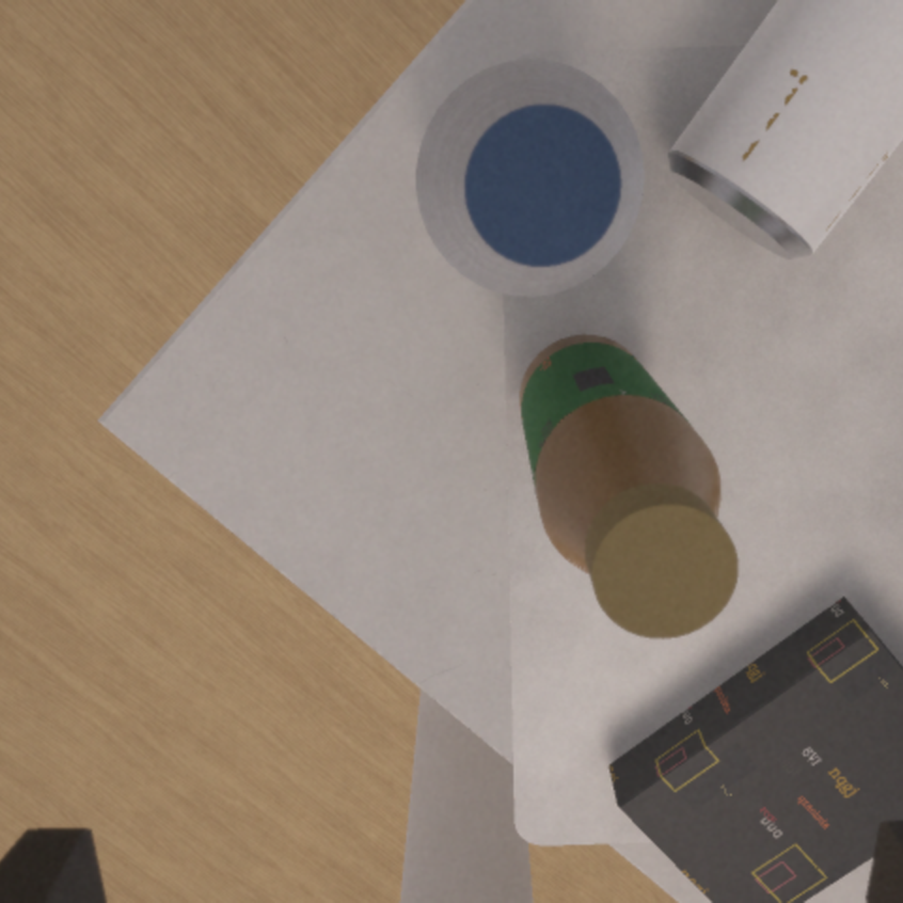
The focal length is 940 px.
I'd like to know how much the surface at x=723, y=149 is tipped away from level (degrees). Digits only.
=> 43
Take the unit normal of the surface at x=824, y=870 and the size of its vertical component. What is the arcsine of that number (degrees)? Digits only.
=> 90
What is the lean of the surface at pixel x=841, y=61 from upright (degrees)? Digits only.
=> 73
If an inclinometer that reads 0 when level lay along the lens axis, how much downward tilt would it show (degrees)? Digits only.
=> 73
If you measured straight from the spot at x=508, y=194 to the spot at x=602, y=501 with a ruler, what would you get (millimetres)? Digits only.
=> 69
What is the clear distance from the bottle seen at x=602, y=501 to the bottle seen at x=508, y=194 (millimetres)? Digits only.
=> 30
